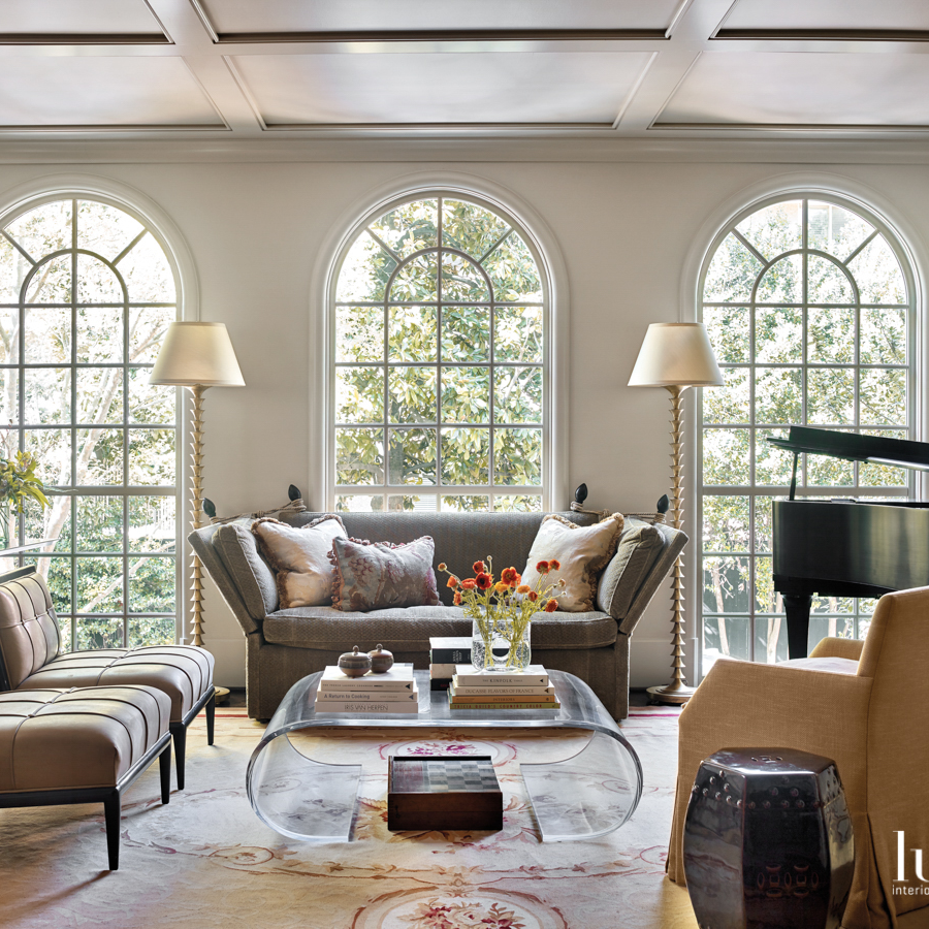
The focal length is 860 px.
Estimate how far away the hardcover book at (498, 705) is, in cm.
273.4
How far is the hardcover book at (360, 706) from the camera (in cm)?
272.7
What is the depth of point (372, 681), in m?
2.752
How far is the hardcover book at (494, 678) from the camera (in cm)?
277.0
